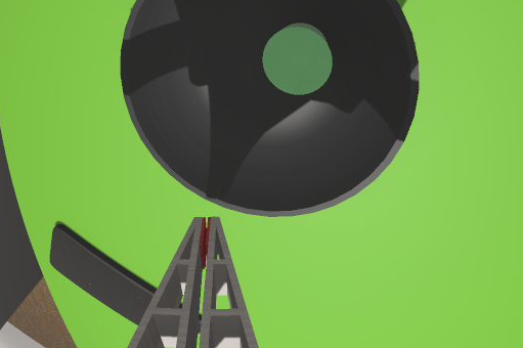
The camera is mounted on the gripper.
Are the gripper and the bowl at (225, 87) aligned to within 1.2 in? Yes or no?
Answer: no
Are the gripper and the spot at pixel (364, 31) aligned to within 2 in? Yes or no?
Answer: no
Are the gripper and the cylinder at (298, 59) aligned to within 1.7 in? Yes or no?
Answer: no
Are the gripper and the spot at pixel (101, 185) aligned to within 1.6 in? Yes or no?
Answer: no
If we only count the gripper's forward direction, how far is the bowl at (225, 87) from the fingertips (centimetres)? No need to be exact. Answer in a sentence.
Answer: In the pointing direction, the distance still to close between the jaws and the bowl at (225, 87) is 4 cm.
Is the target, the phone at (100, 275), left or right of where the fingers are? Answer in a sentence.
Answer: Relative to the end effector, the phone at (100, 275) falls on the left.
